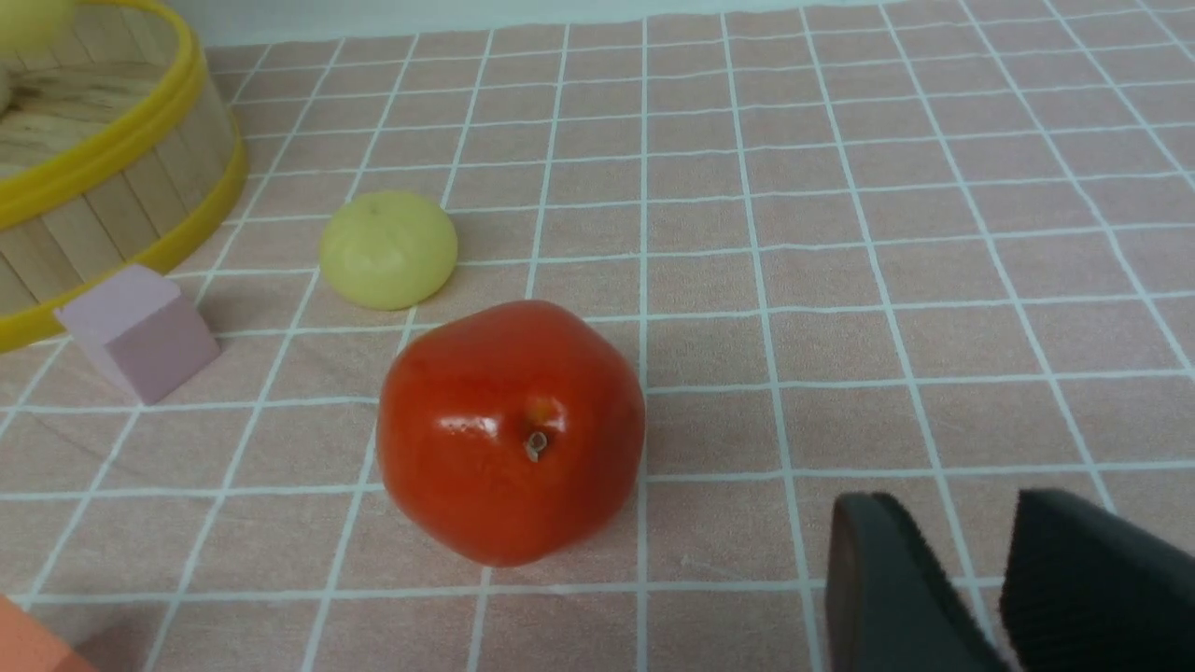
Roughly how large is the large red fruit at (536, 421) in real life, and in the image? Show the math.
Real span ~ 7.7 cm
Edges: (386, 489), (635, 377)
Span in the image = sqrt((635 - 386)**2 + (489 - 377)**2) = 273 px
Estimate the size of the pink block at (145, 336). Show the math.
Real span ~ 4.7 cm
Edges: (103, 283), (182, 383)
Span in the image = sqrt((182 - 103)**2 + (383 - 283)**2) = 127 px
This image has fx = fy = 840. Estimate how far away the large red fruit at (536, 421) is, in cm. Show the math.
Depth = focal length * real span / span in the image = 840 * 7.7 / 273 = 23.7 cm
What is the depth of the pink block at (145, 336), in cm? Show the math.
Depth = focal length * real span / span in the image = 840 * 4.7 / 127 = 31.1 cm
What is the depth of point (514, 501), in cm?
22.4
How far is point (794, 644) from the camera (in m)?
0.244
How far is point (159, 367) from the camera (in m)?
0.322
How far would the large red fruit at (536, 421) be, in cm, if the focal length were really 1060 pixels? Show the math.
Depth = focal length * real span / span in the image = 1060 * 7.7 / 273 = 29.9 cm
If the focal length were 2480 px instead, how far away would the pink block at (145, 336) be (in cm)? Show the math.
Depth = focal length * real span / span in the image = 2480 * 4.7 / 127 = 91.8 cm
